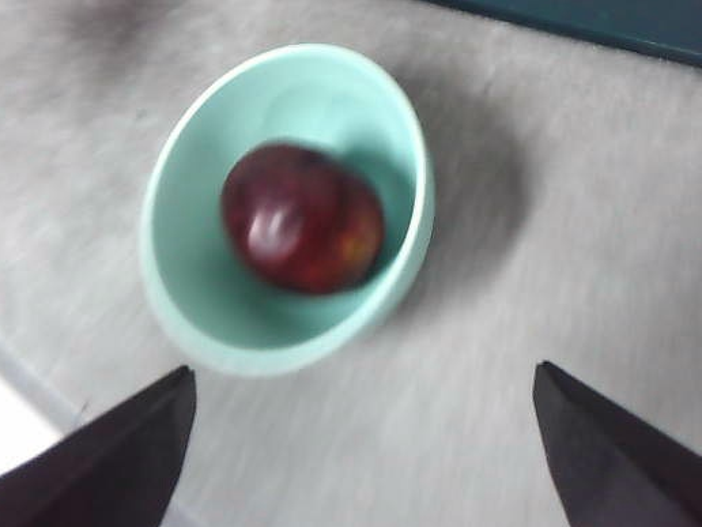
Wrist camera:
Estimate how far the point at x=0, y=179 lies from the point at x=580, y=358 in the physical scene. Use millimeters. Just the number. 357
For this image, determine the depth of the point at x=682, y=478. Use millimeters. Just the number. 79
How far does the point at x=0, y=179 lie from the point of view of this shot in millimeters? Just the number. 390
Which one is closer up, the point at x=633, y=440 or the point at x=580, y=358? point at x=633, y=440
